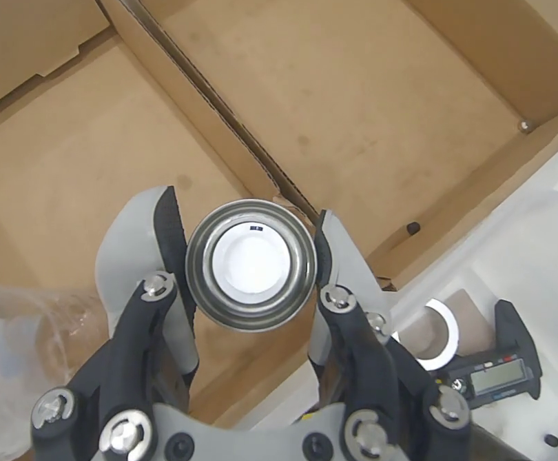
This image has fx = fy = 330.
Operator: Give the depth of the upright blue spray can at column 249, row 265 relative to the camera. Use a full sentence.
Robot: The upright blue spray can at column 249, row 265 sits 11.4cm from the camera.
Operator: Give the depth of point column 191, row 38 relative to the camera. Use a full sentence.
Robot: Point column 191, row 38 sits 27.1cm from the camera.
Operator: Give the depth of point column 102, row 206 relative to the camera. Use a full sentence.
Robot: Point column 102, row 206 sits 24.4cm from the camera.
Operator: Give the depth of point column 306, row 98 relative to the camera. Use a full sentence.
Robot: Point column 306, row 98 sits 27.2cm from the camera.
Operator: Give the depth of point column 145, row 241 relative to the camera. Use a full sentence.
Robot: Point column 145, row 241 sits 10.4cm from the camera.
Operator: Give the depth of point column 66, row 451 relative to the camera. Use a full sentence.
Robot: Point column 66, row 451 sits 6.2cm from the camera.
